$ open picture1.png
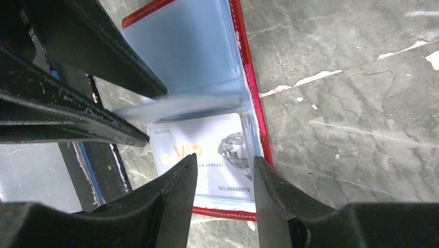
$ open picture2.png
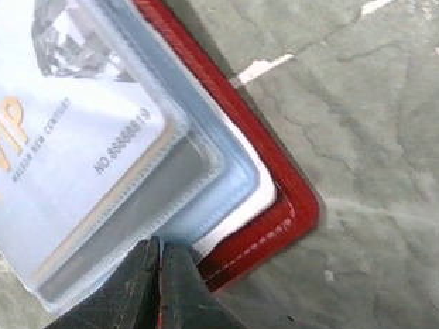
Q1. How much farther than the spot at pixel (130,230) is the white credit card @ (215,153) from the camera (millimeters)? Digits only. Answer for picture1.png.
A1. 112

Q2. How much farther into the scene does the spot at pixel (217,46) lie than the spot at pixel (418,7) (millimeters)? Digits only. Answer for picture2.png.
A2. 28

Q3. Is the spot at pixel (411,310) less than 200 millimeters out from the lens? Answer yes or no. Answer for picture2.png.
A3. yes

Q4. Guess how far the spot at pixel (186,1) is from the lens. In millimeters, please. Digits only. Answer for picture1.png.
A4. 162

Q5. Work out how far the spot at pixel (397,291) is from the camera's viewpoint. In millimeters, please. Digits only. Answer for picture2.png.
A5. 116

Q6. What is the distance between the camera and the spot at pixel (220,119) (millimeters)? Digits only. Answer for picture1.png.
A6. 158

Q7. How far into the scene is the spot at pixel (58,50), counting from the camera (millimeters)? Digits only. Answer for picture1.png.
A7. 152

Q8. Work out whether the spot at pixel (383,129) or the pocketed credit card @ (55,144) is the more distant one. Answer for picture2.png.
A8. pocketed credit card @ (55,144)

